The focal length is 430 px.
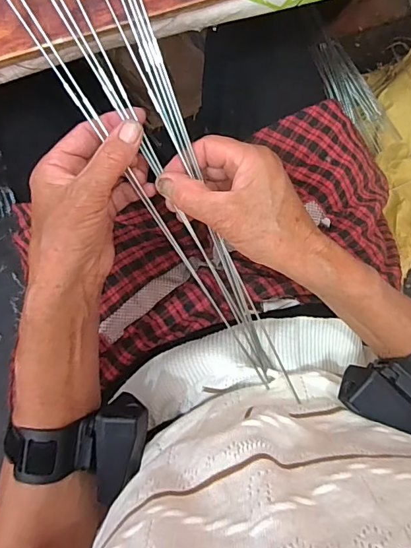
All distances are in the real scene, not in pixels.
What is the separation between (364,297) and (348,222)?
144 mm

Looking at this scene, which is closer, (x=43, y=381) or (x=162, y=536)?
(x=162, y=536)

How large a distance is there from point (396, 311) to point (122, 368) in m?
0.257

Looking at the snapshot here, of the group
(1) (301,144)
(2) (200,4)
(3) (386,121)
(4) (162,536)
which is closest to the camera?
(4) (162,536)

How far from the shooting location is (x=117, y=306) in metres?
0.431

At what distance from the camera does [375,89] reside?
3.017ft

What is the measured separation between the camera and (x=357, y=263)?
30.3 centimetres

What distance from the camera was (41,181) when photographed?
0.306 metres

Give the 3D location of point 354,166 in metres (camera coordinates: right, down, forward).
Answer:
(0.156, -0.114, 0.432)

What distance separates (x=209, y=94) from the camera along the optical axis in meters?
0.476

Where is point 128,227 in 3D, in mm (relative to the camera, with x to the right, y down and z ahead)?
(-77, -51, 448)

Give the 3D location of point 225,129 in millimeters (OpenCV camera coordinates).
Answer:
(23, -163, 464)

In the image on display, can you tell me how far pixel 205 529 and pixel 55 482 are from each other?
5.72 inches

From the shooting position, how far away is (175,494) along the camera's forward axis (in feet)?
0.912

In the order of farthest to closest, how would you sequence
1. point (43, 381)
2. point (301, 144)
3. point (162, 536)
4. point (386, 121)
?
point (386, 121)
point (301, 144)
point (43, 381)
point (162, 536)

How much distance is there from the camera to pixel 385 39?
954 millimetres

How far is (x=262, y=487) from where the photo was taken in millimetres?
254

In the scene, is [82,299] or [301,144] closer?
[82,299]

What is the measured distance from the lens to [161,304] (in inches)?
16.95

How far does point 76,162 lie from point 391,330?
0.257m

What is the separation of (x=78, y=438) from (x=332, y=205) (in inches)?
11.49

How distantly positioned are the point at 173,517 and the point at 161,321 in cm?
19.2

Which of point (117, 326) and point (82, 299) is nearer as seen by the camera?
point (82, 299)
